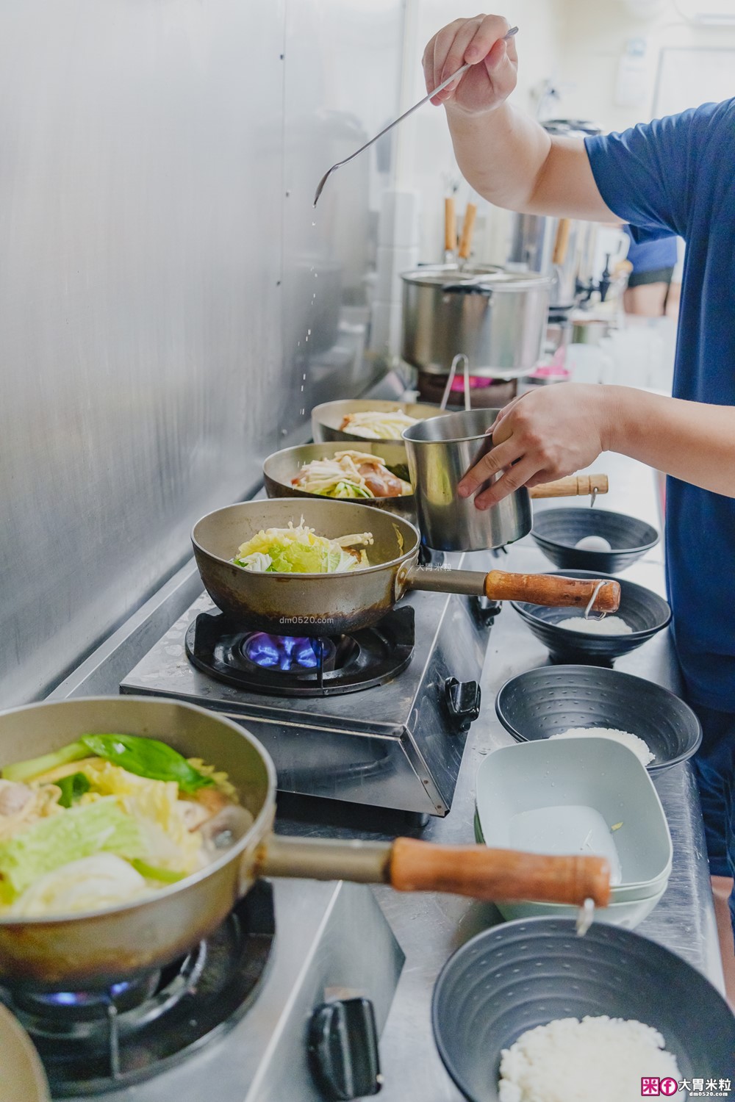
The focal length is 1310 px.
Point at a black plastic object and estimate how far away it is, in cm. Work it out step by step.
Pixel: (598, 707)
Endpoints: (499, 692), (700, 727)
Size in pixels = √((700 - 499)² + (727 - 692)²) = 204 px
Real size ≈ 18.3 cm
Distance from the camera = focal length × real size / size in pixels = 1310 × 18.3 / 204 = 117.5 cm
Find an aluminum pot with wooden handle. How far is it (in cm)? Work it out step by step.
Pixel: (350, 586)
Endpoints: (195, 557), (618, 593)
Size in pixels = √((618 - 195)² + (593 - 557)²) = 425 px
Real size ≈ 33.3 cm
Distance from the camera = focal length × real size / size in pixels = 1310 × 33.3 / 425 = 102.6 cm
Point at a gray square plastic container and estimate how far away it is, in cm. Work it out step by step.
Pixel: (580, 787)
Endpoints: (485, 760), (670, 844)
Size in pixels = √((670 - 485)² + (844 - 760)²) = 203 px
Real size ≈ 16.2 cm
Distance from the camera = focal length × real size / size in pixels = 1310 × 16.2 / 203 = 104.5 cm
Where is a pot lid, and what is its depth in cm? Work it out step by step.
Pixel: (475, 278)
Endpoints: (400, 273), (550, 281)
Size in pixels = √((550 - 400)² + (281 - 273)²) = 150 px
Real size ≈ 21.2 cm
Distance from the camera = focal length × real size / size in pixels = 1310 × 21.2 / 150 = 185.1 cm
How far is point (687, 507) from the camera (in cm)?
135.6
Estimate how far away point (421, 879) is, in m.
0.75
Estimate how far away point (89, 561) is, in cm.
109.6
